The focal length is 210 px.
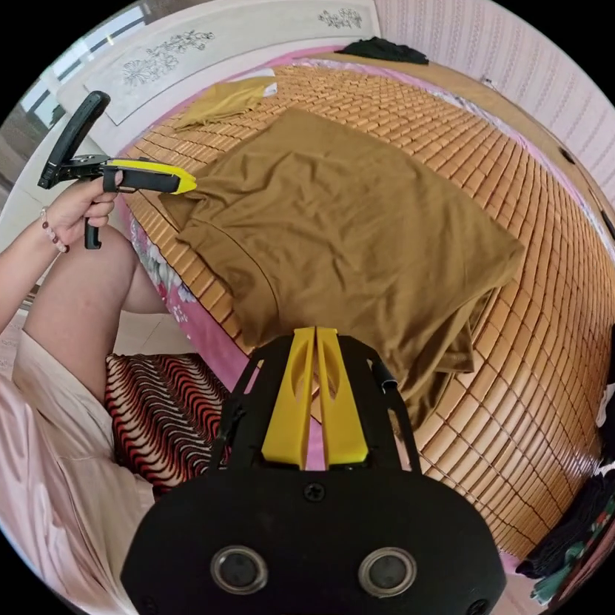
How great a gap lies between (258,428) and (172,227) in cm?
34.9

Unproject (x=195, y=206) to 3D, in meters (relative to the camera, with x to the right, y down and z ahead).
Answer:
(-0.175, -0.161, 0.283)

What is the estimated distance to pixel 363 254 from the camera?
0.225 meters

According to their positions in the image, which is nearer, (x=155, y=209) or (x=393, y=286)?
(x=393, y=286)

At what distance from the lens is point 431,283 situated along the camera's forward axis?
208 mm

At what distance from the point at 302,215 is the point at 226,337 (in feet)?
0.565

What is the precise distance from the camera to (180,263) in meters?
0.265

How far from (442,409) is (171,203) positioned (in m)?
0.503

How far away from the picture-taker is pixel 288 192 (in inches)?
10.45

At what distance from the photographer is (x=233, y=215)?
0.269 metres

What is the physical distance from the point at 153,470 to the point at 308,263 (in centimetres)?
34.5

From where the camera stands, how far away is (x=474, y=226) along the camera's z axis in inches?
8.42

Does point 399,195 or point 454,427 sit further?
point 399,195

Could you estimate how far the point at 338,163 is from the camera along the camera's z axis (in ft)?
0.896

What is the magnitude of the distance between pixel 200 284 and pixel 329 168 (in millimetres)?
244

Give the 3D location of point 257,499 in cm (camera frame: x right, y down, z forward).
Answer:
(-1.3, 4.7, 3.7)

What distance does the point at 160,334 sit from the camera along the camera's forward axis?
84.7cm

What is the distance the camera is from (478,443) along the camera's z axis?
0.152m

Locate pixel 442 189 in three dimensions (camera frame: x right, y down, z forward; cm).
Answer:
(18.6, -17.1, 23.1)

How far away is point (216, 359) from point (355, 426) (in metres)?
0.223

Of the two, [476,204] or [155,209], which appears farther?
[155,209]
